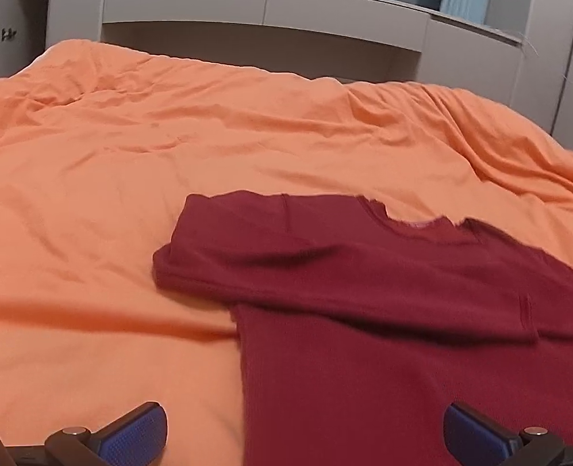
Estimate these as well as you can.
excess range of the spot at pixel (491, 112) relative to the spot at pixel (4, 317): 67.0 cm
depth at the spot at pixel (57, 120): 75.7 cm
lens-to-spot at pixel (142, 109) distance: 91.7 cm
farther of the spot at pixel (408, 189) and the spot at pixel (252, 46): the spot at pixel (252, 46)
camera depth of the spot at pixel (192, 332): 26.0 cm
